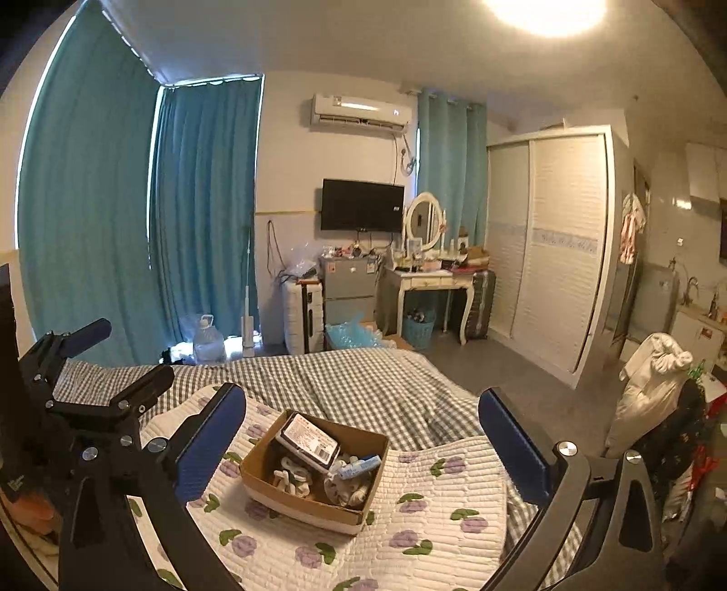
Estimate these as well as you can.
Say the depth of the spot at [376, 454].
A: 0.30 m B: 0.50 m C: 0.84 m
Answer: B
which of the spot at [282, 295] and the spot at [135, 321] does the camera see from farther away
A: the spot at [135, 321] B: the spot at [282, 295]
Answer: B
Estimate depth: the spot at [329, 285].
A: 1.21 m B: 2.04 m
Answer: B
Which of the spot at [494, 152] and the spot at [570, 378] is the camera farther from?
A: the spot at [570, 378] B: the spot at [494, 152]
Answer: B
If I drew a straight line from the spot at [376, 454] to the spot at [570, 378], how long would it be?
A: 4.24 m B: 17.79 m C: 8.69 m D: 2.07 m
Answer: D
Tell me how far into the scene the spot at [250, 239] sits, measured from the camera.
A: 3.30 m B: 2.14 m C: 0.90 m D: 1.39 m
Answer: B
